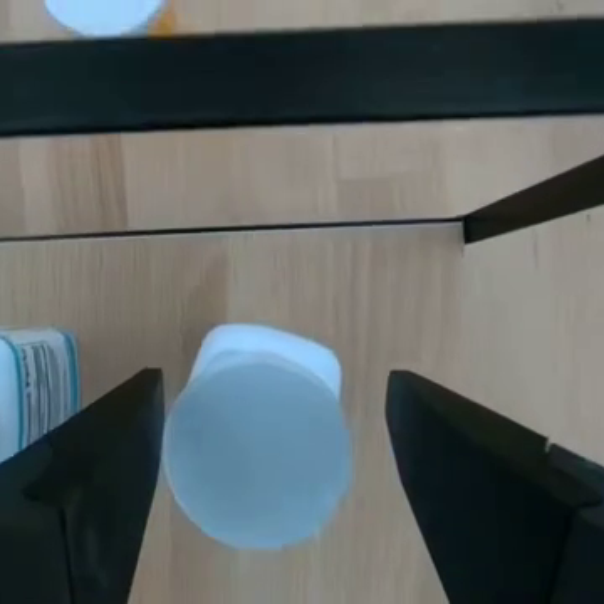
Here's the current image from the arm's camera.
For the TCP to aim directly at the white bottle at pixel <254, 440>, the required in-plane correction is 6 mm left and 10 mm down.
